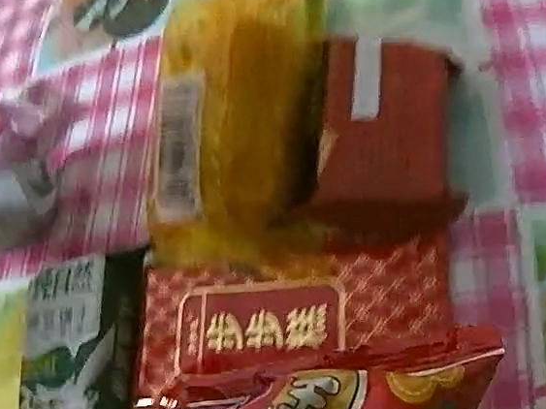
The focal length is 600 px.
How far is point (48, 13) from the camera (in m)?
0.316
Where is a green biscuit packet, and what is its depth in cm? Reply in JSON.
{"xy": [75, 357], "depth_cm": 19.9}
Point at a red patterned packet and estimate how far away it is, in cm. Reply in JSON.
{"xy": [298, 317], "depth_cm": 19.4}
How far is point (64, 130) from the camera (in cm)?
27.9
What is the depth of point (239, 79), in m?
0.181
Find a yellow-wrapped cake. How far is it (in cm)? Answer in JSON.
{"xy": [230, 113], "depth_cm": 18.2}
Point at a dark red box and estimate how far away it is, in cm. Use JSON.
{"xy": [385, 133], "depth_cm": 18.5}
